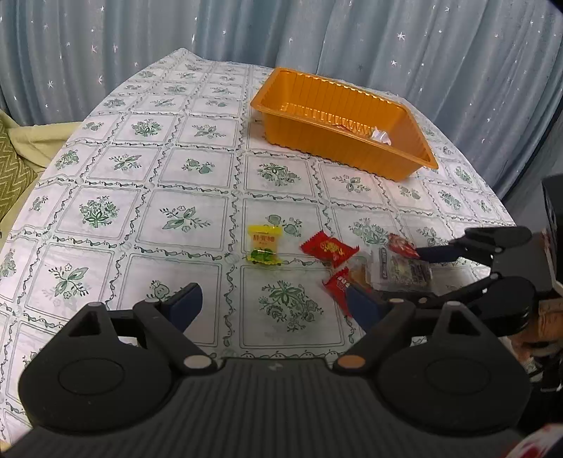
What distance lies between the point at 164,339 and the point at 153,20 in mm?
879

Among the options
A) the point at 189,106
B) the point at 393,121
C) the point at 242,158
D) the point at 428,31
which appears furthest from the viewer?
the point at 428,31

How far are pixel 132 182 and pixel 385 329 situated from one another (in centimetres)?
29.4

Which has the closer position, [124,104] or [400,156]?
[400,156]

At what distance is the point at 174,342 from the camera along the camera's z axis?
67mm

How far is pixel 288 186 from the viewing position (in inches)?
12.40

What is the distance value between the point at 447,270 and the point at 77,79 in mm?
1135

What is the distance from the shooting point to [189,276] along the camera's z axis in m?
0.212

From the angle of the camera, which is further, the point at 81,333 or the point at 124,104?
the point at 124,104

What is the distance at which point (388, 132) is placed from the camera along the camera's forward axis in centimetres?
46.9

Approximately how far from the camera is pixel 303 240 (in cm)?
26.2

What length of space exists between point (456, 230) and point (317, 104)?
1.105ft

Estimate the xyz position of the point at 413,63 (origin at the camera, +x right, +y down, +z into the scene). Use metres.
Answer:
(0.474, -0.540, 0.681)

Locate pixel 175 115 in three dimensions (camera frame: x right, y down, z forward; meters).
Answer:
(-0.161, -0.176, 0.383)

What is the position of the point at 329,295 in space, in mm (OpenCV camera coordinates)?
(49, 64, 224)

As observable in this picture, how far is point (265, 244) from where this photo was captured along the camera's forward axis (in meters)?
0.237

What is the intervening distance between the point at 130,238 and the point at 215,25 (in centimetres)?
72.2

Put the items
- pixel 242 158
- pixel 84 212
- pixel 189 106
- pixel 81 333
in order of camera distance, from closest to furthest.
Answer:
1. pixel 81 333
2. pixel 84 212
3. pixel 242 158
4. pixel 189 106

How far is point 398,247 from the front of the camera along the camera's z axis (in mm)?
255

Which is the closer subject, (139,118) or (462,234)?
(462,234)

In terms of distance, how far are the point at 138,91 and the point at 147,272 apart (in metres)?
0.418

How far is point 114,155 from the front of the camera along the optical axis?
0.983 feet

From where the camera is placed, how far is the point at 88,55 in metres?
0.562
